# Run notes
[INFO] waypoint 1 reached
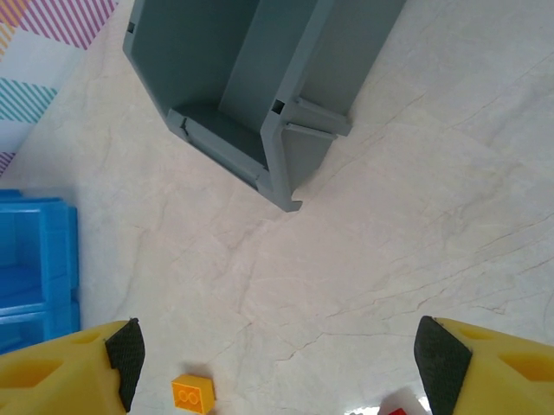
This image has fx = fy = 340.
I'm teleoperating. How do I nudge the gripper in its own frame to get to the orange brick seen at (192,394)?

left by 0.094 metres; down by 0.289 metres; forward by 0.185 metres

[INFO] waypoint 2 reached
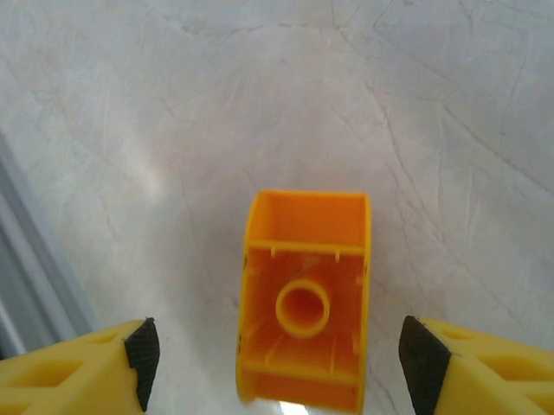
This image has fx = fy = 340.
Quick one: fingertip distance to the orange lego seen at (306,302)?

0.013 metres

